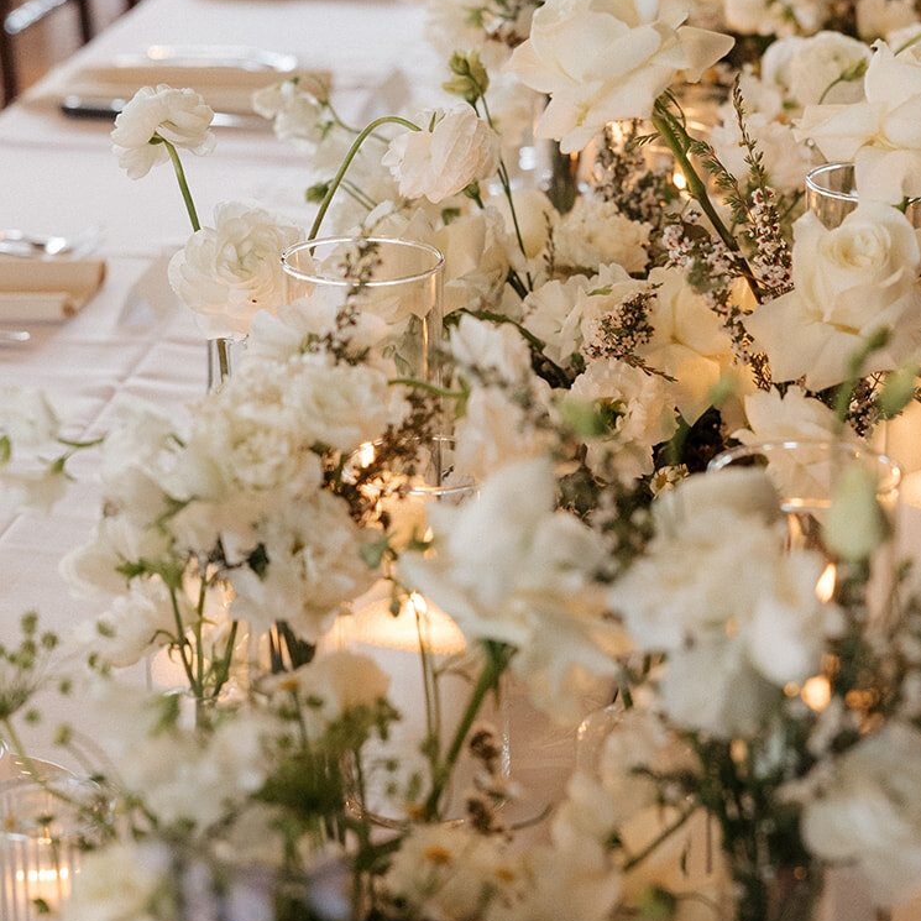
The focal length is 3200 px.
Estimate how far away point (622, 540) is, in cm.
123.0
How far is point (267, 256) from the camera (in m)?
1.583
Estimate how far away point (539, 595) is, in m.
1.217
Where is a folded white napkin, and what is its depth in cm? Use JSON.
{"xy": [181, 77], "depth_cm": 268.2}
